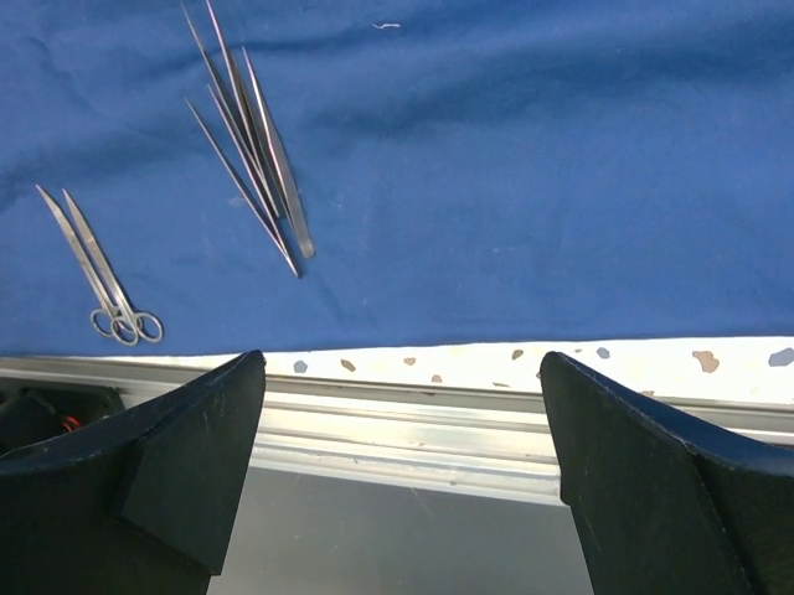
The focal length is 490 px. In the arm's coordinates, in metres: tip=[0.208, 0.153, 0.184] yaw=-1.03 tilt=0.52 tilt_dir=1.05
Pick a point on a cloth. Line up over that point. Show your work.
Cloth: pixel (522, 170)
Where the gripper would land: (480, 224)
Error right in the image ≈ 0.021 m
Error up in the image ≈ 0.034 m
Image right, in the arm's axes = (cos(yaw), sin(yaw)) = (cos(-1.03), sin(-1.03)) = (0.515, -0.857)
Image up, in the arm's axes = (-sin(yaw), cos(yaw)) = (0.857, 0.515)
Move = error right × image right + error up × image up = 0.021 × (0.515, -0.857) + 0.034 × (0.857, 0.515) = (0.040, 0.000) m
New position = tip + move = (0.208, 0.153) + (0.040, 0.000) = (0.248, 0.153) m
Distance to move = √(0.040² + 0.000²) = 0.040 m
Lined up before the move (within 0.02 m)? 0.040 ≥ 0.02, so no
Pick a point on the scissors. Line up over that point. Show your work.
Scissors: pixel (130, 325)
Where the gripper would land: (480, 224)
Error right in the image ≈ -0.291 m
Error up in the image ≈ -0.108 m
Image right, in the arm's axes = (cos(yaw), sin(yaw)) = (cos(-1.03), sin(-1.03)) = (0.515, -0.857)
Image up, in the arm's axes = (-sin(yaw), cos(yaw)) = (0.857, 0.515)
Move = error right × image right + error up × image up = -0.291 × (0.515, -0.857) + (-0.108) × (0.857, 0.515) = (-0.242, 0.194) m
New position = tip + move = (0.208, 0.153) + (-0.242, 0.194) = (-0.034, 0.347) m
Distance to move = √((-0.242)² + 0.194²) = 0.310 m
Lined up before the move (within 0.02 m)? 0.310 ≥ 0.02, so no
